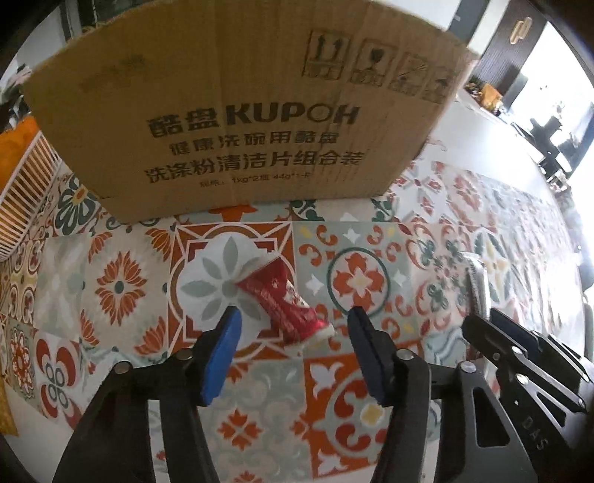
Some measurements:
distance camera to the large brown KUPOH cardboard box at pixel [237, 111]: 3 inches
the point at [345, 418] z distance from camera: 5 inches
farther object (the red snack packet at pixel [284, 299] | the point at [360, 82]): the red snack packet at pixel [284, 299]
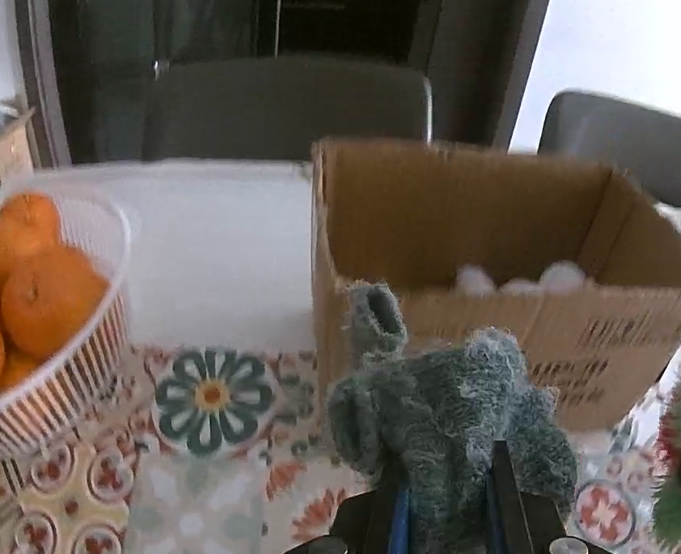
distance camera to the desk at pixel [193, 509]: 11 inches
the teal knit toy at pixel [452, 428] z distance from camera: 4 inches
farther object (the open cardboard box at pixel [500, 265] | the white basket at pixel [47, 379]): the open cardboard box
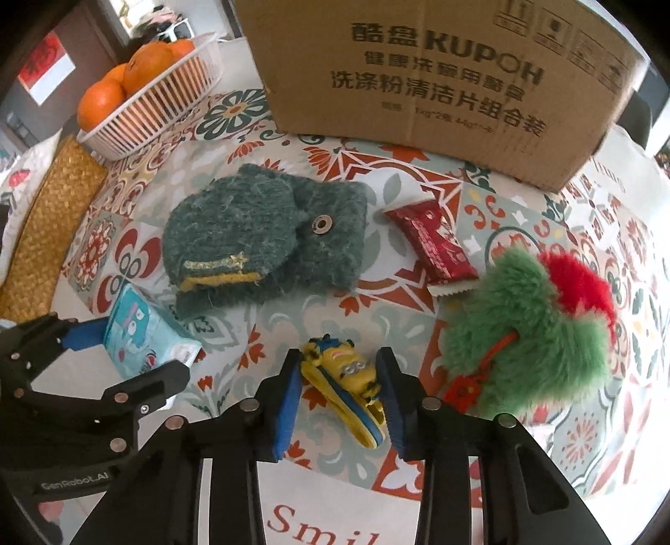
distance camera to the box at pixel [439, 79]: 4 inches
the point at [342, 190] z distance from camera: 5 inches
